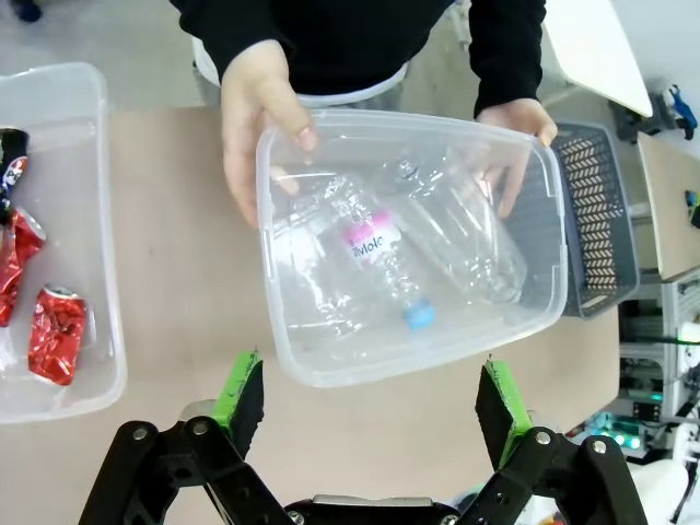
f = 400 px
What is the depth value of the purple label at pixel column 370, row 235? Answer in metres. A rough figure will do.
0.35 m
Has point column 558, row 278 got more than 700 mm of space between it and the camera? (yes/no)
No
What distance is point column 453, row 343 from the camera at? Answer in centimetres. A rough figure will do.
35 cm
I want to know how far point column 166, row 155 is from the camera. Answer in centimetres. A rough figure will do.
42 cm
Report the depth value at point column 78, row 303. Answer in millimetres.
334 mm
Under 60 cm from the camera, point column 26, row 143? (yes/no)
Yes
